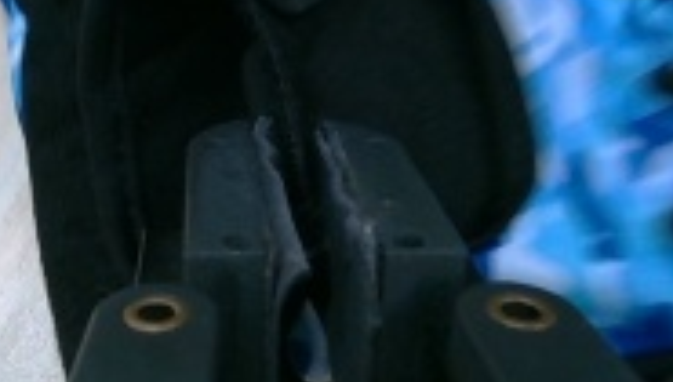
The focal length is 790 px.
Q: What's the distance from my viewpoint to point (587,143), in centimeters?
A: 11.8
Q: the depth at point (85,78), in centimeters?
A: 11.2
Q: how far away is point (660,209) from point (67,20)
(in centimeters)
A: 10.3
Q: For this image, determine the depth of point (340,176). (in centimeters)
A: 9.2
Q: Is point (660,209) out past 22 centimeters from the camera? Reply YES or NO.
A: NO
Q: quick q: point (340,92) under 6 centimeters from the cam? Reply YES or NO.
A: NO
